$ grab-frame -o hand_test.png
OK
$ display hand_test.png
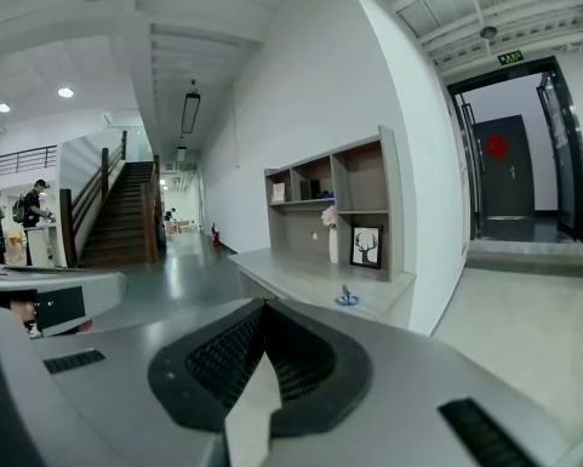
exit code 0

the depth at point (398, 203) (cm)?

67.0 centimeters.

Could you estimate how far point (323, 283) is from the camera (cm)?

74.2 centimeters.

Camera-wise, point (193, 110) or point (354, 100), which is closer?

Point (354, 100).

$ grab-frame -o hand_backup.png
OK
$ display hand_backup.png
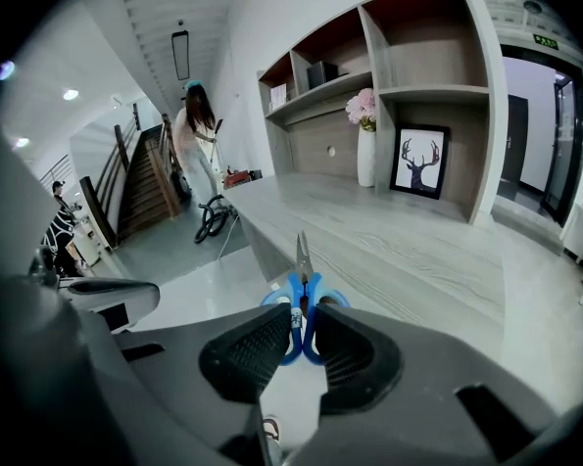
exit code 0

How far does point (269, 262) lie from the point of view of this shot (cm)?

103.1 centimeters.

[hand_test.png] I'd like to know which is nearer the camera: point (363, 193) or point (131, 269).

Point (363, 193).

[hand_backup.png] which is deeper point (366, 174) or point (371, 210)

Point (366, 174).

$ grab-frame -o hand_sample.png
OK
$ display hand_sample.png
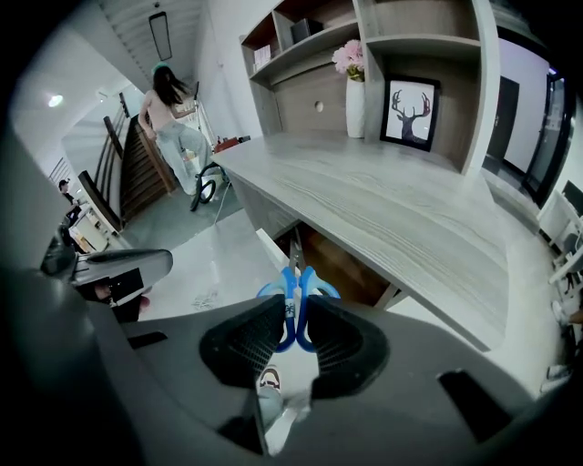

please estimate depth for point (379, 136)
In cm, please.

33.7 centimeters.

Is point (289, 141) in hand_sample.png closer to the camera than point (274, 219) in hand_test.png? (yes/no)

Yes.

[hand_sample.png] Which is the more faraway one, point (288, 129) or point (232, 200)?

Point (232, 200).

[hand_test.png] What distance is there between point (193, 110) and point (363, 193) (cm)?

261.2 centimeters.

